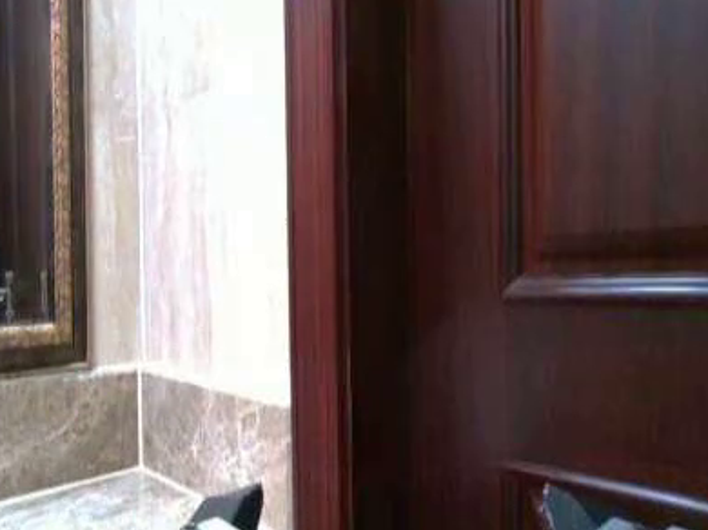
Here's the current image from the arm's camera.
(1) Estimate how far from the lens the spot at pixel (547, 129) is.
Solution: 55.0 cm.
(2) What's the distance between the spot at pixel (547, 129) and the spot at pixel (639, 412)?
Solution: 20.9 cm.
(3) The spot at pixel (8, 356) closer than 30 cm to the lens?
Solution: Nope.
